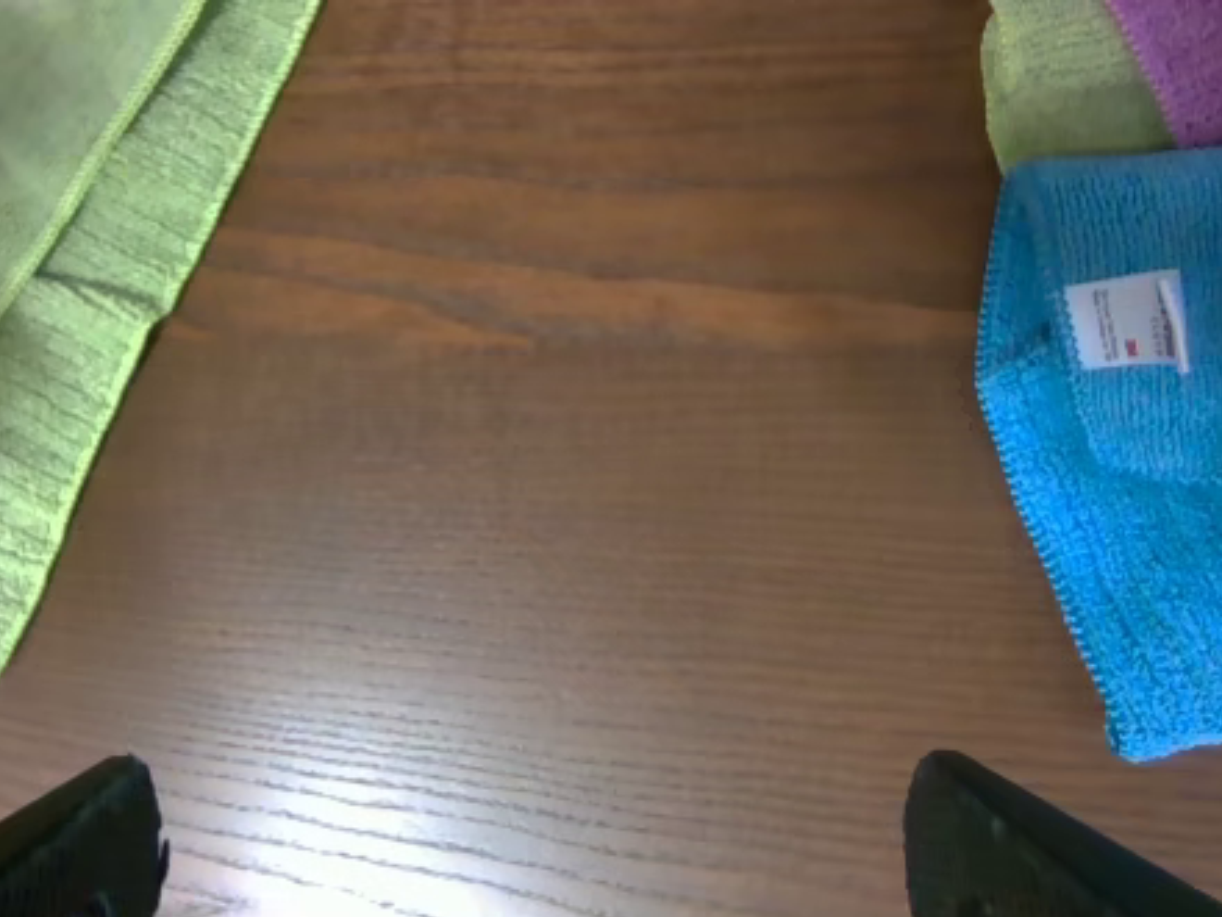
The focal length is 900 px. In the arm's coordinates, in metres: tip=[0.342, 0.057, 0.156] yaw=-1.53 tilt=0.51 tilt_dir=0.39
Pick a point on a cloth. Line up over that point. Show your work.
Cloth: at (1215, 482)
Going straight down, the gripper lands at: (631, 643)
Gap right in the picture ~ 0.139 m
Gap up in the picture ~ 0.044 m
Picture right, in the arm's axes = (cos(yaw), sin(yaw)) = (cos(-1.53), sin(-1.53)) = (0.041, -0.999)
Picture up, in the arm's axes = (-sin(yaw), cos(yaw)) = (0.999, 0.041)
Move = gap right * picture right + gap up * picture up = 0.139 * (0.041, -0.999) + 0.044 * (0.999, 0.041) = (0.050, -0.137) m
Goal = tip + move = (0.342, 0.057) + (0.050, -0.137) = (0.392, -0.080) m
Distance to move = sqrt(0.050**2 + (-0.137)**2) = 0.146 m
Lined up before the move (within 0.02 m)? 0.146 >= 0.02, so no
